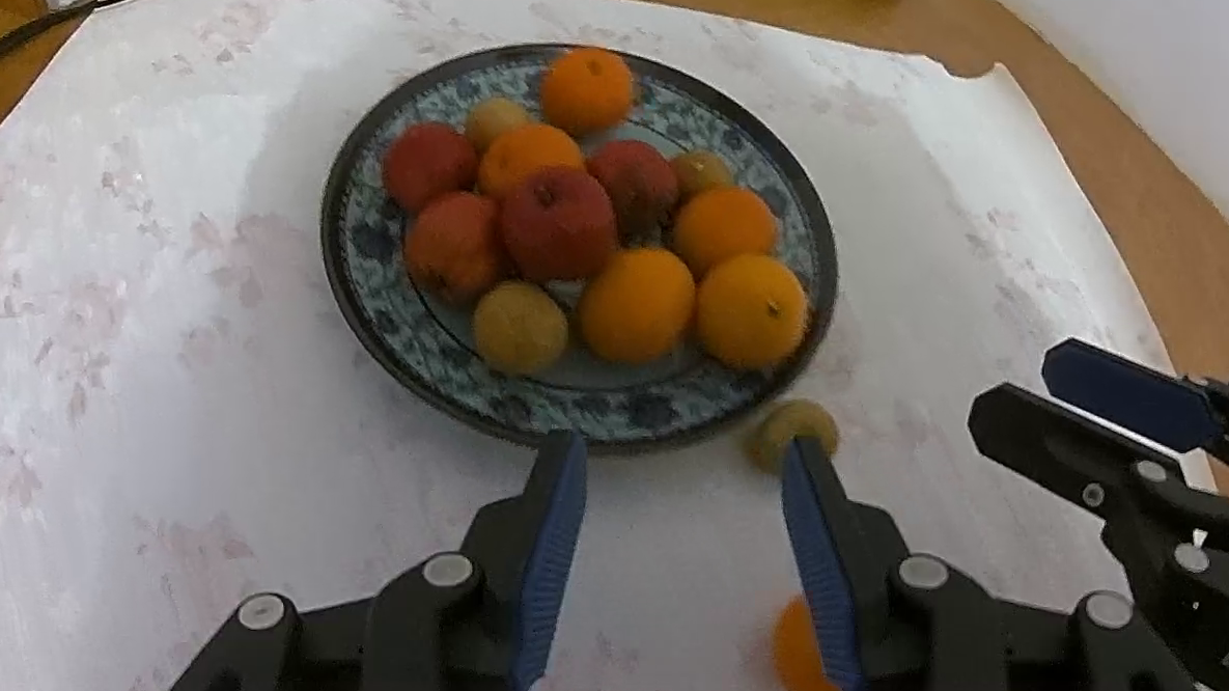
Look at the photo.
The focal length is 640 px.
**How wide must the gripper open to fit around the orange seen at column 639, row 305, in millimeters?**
32 mm.

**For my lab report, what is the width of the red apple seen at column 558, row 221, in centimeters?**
3.1 cm.

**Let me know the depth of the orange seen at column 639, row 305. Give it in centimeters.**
17.5 cm.

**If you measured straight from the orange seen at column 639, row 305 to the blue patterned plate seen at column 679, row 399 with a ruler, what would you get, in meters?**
0.032 m.

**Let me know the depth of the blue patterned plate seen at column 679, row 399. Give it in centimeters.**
18.6 cm.

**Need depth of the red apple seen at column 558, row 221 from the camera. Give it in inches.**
6.5 in.

